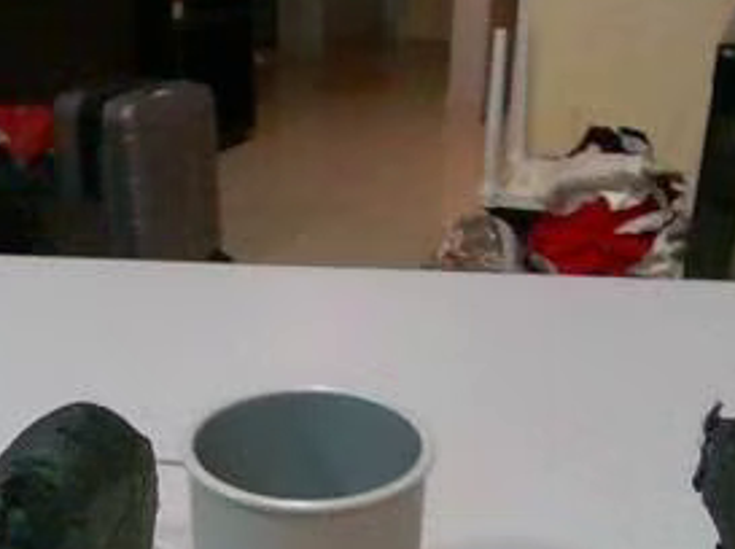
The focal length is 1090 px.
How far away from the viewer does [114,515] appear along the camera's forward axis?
0.08 m

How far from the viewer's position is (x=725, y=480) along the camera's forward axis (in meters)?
0.09

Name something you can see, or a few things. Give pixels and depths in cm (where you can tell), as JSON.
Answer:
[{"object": "dark suitcase", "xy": [157, 170]}, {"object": "mug", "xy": [305, 523], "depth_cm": 32.2}]

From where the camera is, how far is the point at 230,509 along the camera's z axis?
1.071 feet

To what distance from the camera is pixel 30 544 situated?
0.07 m

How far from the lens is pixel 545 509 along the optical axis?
18.08 inches

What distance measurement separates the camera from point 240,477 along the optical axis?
38.0cm

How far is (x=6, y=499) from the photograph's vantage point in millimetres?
72

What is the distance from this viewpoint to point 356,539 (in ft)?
1.08
